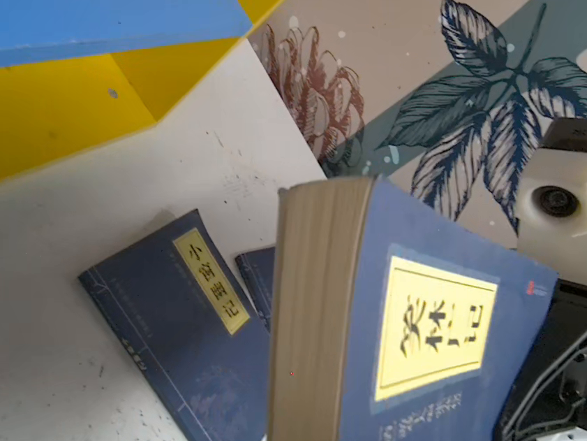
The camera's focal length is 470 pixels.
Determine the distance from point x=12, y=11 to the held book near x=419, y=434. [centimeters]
about 22.0 cm
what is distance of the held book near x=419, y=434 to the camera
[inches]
about 4.9 in
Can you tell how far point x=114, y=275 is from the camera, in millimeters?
about 349 mm
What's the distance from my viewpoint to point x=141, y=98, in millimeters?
about 464 mm
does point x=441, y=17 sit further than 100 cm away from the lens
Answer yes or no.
no
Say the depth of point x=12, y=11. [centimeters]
about 20.7 cm
